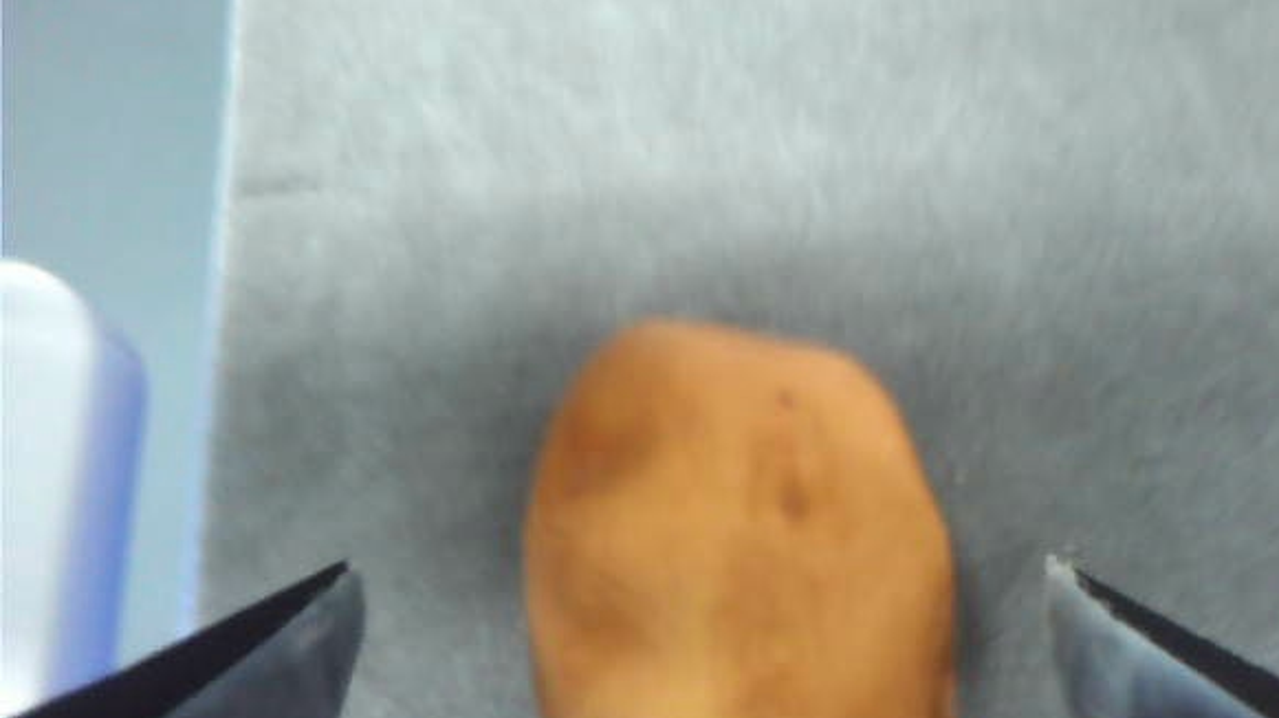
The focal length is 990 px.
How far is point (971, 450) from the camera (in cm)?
18.6
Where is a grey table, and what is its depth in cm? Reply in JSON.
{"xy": [881, 91], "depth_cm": 22.1}
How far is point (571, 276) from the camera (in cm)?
20.8
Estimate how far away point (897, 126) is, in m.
0.217
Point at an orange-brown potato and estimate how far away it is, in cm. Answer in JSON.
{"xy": [727, 509], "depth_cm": 11.9}
